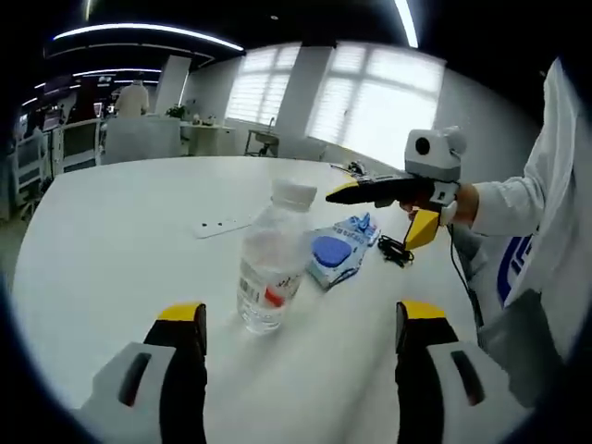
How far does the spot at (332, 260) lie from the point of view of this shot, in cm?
36.3 cm.
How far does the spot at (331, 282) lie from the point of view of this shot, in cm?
30.4 cm.
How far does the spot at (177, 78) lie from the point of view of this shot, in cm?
353.9 cm.
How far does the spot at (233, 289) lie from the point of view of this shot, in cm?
24.6 cm.
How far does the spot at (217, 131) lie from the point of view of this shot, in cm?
279.6 cm.
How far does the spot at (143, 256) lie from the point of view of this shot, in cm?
22.7 cm.
